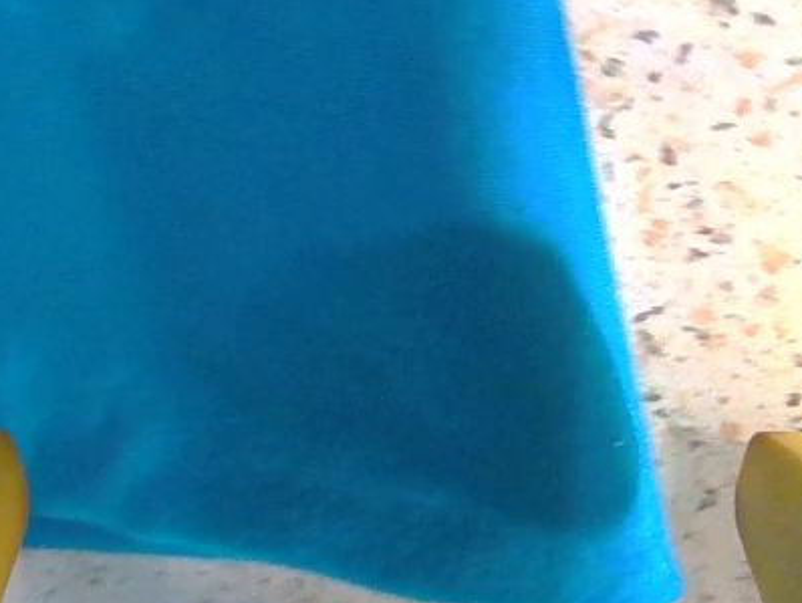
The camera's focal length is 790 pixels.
Query: What's the distance from the claw tips to the cloth at pixel (156, 150)? (in cm)
Result: 6.8 centimeters
